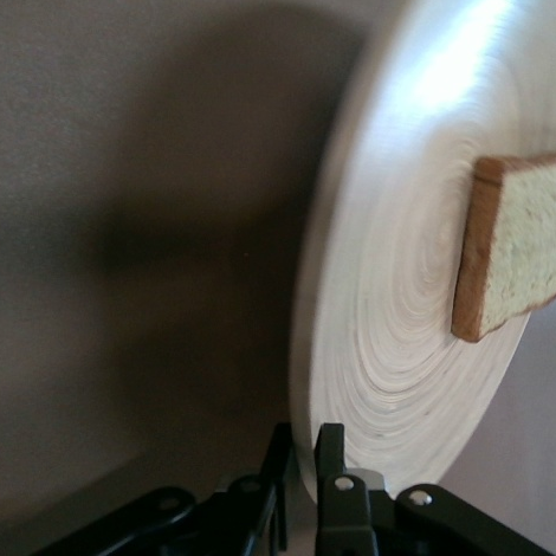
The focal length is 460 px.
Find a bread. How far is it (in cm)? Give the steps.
Location: (532, 218)
Opposite edges: (519, 314), (543, 155)
Apparent size = √((543 − 519)² + (314 − 155)²) = 161 px
Physical size ≈ 10.8 cm
Distance from the camera = focal length × physical size / apparent size = 460 × 10.8 / 161 = 30.9 cm
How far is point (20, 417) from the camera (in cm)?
13.4
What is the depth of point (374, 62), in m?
0.156
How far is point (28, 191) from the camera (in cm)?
13.3
